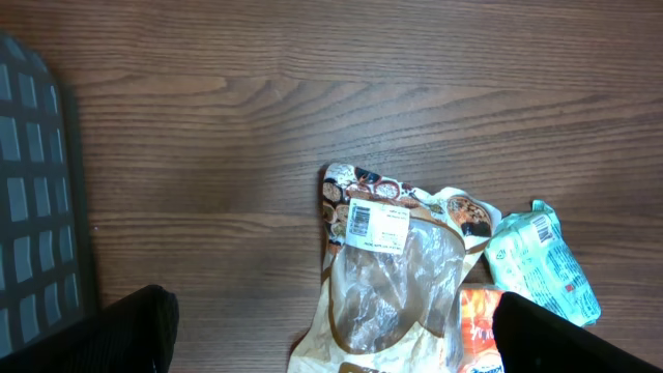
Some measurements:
point [20, 127] distance from viewpoint	20.5 cm
distant one of point [511, 341], point [395, 235]	point [395, 235]
point [227, 292] distance from lens	30.8 cm
point [255, 333] distance to camera	31.2 cm
point [147, 268] depth estimate	30.1 cm
range to point [311, 237]	31.3 cm
d(point [395, 235], point [227, 292])	16.2 cm
